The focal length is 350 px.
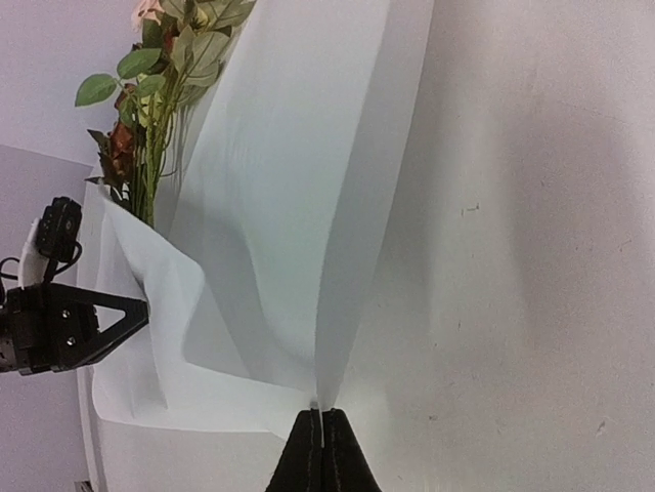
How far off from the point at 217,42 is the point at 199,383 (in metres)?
0.265

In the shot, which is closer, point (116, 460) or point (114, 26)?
point (116, 460)

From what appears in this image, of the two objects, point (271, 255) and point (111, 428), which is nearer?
point (271, 255)

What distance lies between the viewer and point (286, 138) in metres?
0.180

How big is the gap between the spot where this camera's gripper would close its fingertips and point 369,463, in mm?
29

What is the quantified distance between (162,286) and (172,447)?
0.147 metres

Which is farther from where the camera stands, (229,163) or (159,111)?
(159,111)

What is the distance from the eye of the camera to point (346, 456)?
0.066 m

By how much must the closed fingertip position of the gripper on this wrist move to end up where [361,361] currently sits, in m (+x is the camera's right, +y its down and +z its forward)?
(0.015, -0.003, 0.048)

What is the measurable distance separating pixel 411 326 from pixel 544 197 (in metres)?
0.068

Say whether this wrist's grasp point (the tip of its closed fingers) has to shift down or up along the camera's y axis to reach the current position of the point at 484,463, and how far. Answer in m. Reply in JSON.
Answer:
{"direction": "down", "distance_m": 0.025}

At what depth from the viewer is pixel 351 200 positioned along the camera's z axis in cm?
14.9

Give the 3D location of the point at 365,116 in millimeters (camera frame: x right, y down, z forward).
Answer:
(20, -58, 150)

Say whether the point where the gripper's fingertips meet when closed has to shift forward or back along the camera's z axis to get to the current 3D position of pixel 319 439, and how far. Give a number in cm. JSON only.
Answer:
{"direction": "back", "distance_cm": 2.0}

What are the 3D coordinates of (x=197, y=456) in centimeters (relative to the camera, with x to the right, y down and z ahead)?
(-9.2, 15.7, 22.2)

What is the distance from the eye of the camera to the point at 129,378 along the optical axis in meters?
0.256

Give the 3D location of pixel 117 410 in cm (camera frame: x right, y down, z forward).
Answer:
(-18.9, 15.3, 26.8)

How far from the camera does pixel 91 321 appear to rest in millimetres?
237

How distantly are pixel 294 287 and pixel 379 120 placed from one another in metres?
0.085

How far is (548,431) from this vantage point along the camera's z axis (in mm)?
87

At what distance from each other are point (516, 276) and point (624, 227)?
0.041 meters

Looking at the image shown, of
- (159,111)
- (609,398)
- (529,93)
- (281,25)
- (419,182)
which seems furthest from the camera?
(159,111)

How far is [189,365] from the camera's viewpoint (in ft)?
0.688

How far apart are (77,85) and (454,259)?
2.350 ft

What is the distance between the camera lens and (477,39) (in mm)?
123

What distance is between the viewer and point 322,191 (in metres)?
0.160

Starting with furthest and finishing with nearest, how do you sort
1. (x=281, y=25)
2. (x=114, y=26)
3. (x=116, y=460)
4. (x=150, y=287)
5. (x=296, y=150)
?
(x=114, y=26)
(x=116, y=460)
(x=150, y=287)
(x=281, y=25)
(x=296, y=150)
